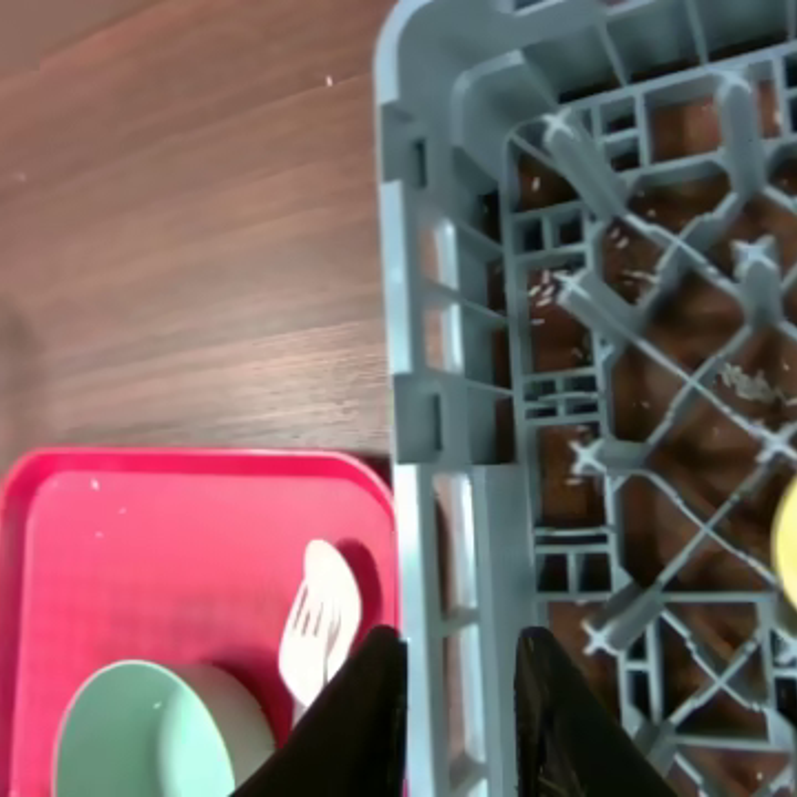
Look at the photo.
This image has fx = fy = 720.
> Suppose a hand presses on the camera-view right side of the white plastic fork located at (x=324, y=616) and shoves it sideways; will the white plastic fork located at (x=324, y=616) go away from the gripper or toward the gripper?
away from the gripper
> If the gripper visits the white plastic fork located at (x=324, y=616) and then comes home, is the homeward part of the trip rightward as seen from the wrist camera?
yes
